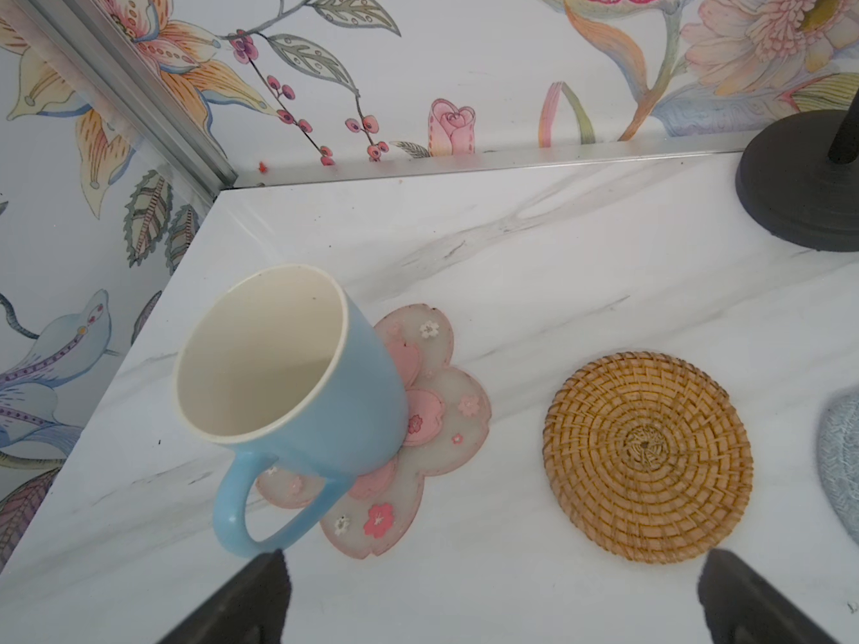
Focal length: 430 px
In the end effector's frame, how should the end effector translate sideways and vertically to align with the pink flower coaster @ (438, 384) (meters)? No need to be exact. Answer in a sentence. Aligning the claw with the pink flower coaster @ (438, 384) in the tool frame takes 0.03m left and 0.07m down.
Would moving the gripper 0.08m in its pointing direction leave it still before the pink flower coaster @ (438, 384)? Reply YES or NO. YES.
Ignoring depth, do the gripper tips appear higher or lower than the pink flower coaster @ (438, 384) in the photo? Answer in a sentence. In the photo, the gripper tips appear lower than the pink flower coaster @ (438, 384).
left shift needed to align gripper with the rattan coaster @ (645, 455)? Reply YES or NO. NO.
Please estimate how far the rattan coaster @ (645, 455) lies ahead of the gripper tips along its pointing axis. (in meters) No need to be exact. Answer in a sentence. Projected onto the approach axis, the distance from the fingertips to the rattan coaster @ (645, 455) comes to 0.12m.
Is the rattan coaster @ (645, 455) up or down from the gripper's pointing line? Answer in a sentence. In the end effector's frame, pointing straight at the rattan coaster @ (645, 455) requires the gripper to move down.
